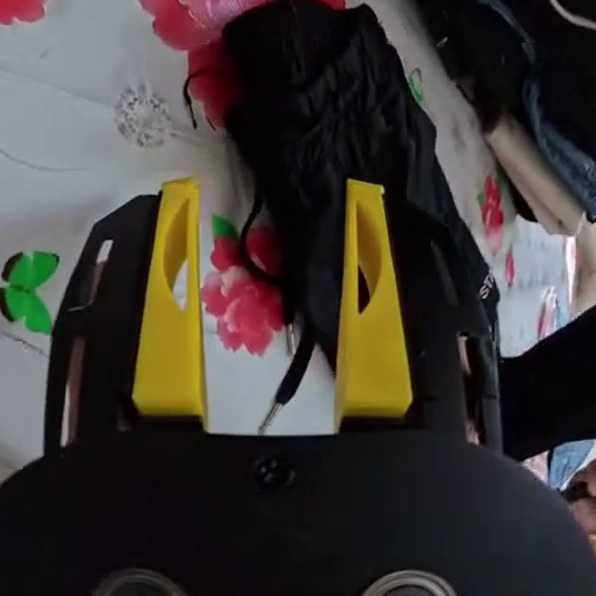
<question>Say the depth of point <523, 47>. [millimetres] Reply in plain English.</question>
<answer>The camera sees point <523, 47> at a depth of 375 mm.</answer>
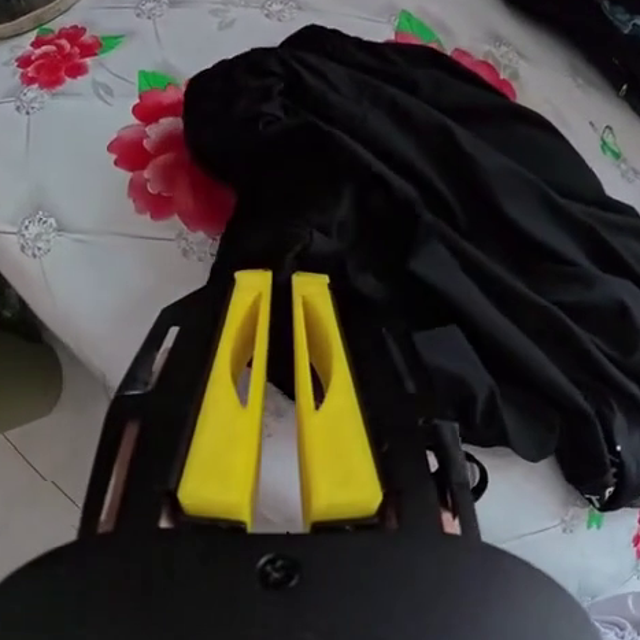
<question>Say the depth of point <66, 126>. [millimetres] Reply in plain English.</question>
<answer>The camera sees point <66, 126> at a depth of 212 mm.</answer>
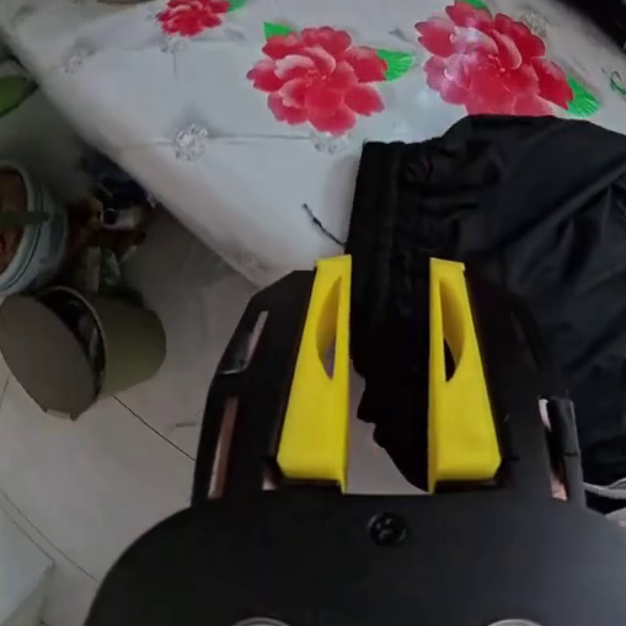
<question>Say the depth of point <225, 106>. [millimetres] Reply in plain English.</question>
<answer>The camera sees point <225, 106> at a depth of 252 mm.</answer>
